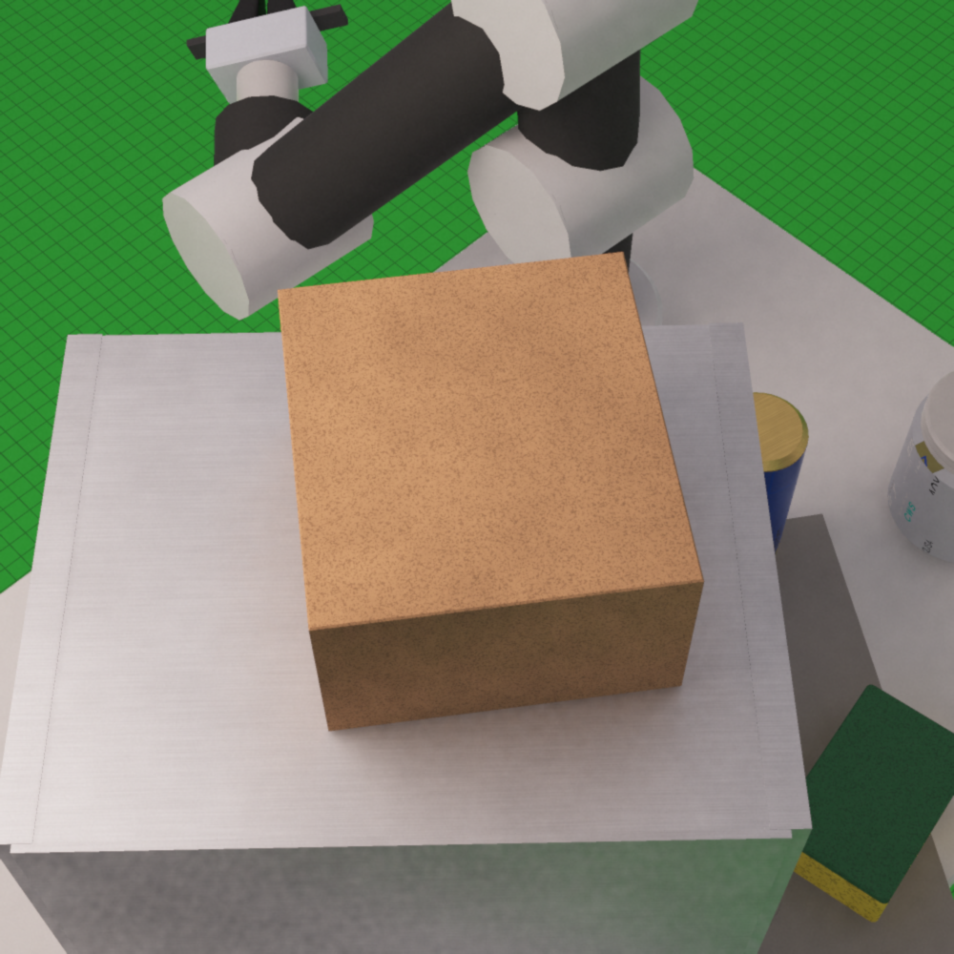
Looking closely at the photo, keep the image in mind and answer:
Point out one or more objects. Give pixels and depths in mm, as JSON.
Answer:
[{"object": "box", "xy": [485, 491], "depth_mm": 633}]

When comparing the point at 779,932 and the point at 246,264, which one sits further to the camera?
the point at 246,264

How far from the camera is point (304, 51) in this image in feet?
3.522

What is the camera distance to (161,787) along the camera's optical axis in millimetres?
662

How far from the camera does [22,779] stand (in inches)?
26.13

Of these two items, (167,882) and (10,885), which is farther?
(10,885)

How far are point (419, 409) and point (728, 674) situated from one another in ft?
0.566

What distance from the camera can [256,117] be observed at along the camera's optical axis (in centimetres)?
103.7

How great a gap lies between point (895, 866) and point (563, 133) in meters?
0.433

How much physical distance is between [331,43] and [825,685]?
176.8 cm

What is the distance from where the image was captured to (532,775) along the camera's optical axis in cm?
66.4

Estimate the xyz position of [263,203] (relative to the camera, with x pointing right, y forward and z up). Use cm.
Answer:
(-13.0, 99.8, 16.6)

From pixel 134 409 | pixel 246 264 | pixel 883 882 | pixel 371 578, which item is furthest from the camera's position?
pixel 246 264

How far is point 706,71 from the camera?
2450mm

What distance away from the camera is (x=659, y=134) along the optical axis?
0.946 metres

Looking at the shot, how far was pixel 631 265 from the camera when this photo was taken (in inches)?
43.11

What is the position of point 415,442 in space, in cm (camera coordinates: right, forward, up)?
(-2.4, 64.6, 1.4)

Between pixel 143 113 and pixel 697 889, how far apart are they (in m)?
1.944
